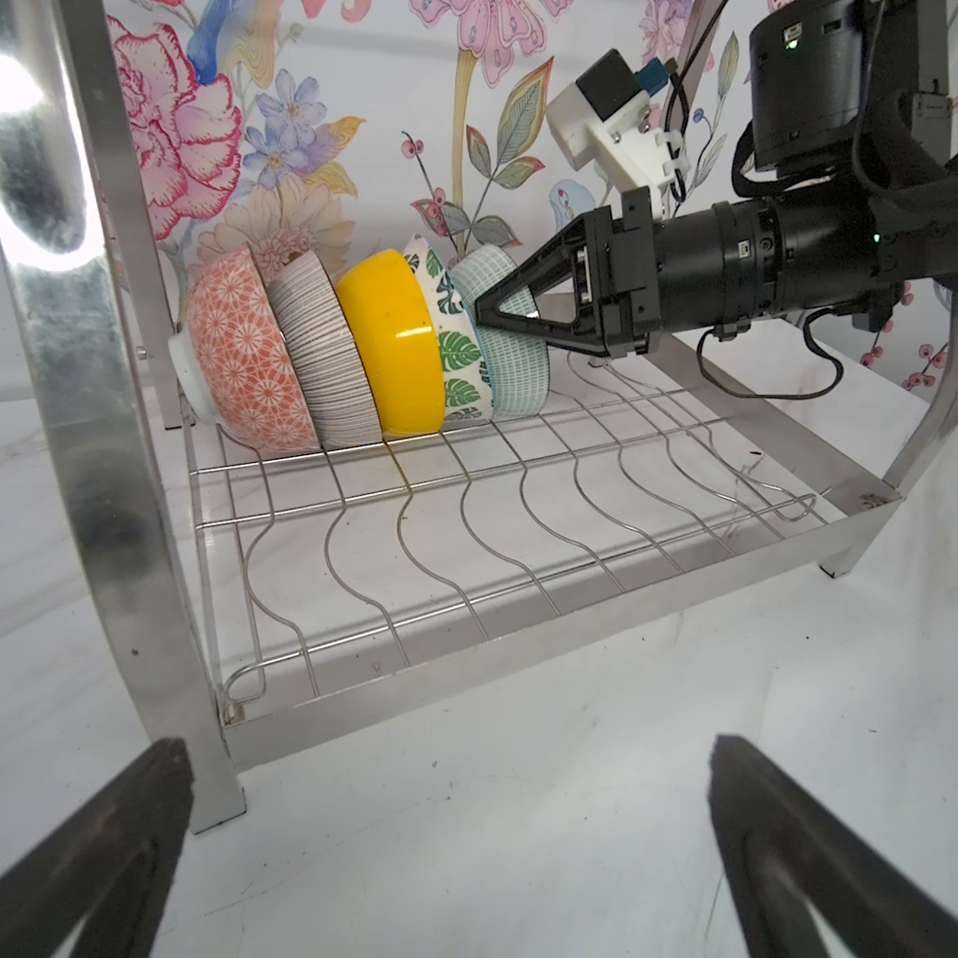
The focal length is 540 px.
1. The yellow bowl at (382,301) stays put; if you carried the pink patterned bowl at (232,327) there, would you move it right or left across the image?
Right
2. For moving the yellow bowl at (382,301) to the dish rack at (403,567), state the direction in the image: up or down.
Down
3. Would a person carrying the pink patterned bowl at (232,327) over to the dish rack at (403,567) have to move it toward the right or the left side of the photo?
Right
